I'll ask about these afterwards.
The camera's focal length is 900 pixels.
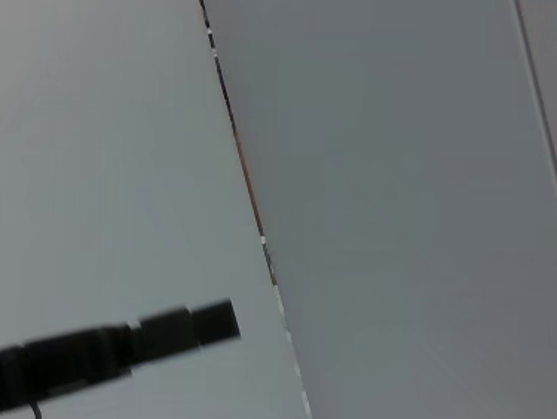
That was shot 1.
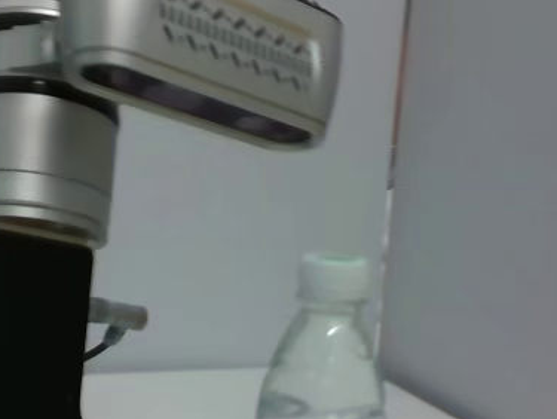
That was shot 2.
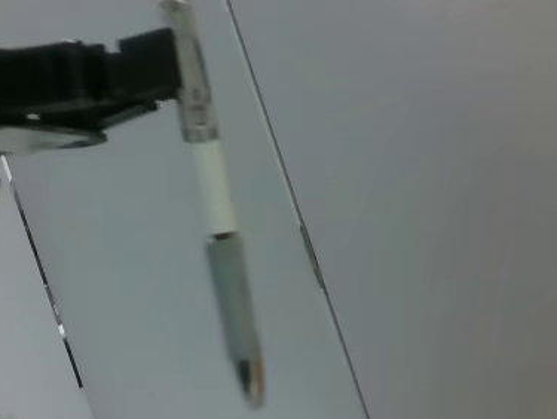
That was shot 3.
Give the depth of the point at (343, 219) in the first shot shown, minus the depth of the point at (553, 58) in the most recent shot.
28.1 cm

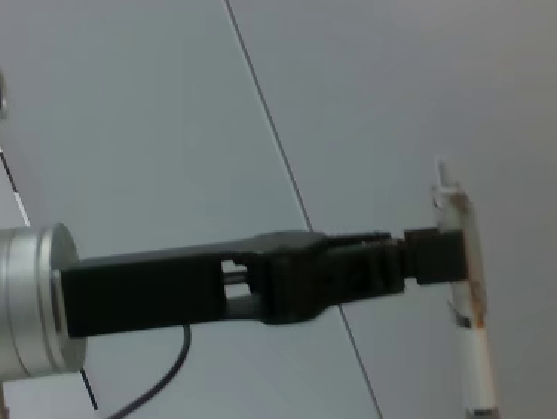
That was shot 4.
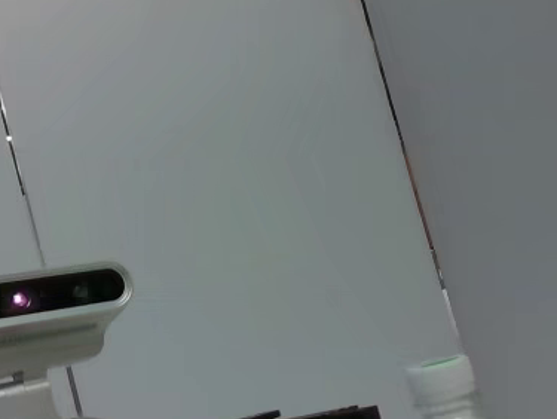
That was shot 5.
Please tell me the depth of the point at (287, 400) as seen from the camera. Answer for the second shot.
39.3 cm

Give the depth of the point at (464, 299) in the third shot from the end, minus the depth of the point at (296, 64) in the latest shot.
-39.8 cm

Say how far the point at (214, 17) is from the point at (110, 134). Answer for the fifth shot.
16.9 cm

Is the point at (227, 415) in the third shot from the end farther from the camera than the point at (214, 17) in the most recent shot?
nope

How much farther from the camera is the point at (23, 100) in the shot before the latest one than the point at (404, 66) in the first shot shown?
22.1 cm

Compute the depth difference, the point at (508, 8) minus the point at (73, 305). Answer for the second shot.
45.3 cm

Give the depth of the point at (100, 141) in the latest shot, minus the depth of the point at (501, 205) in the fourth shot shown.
35.4 cm

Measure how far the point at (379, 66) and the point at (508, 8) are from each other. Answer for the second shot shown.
17.3 cm

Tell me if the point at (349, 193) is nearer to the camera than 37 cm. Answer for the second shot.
nope

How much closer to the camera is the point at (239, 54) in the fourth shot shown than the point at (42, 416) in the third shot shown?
26.9 cm

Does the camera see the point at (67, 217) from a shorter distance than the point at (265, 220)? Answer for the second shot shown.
yep

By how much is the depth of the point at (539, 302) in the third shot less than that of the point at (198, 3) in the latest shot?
40.6 cm

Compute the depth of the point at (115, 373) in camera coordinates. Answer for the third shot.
88.0 cm

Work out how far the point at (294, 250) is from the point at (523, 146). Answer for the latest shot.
25.2 cm

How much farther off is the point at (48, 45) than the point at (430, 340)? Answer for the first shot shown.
11.8 cm

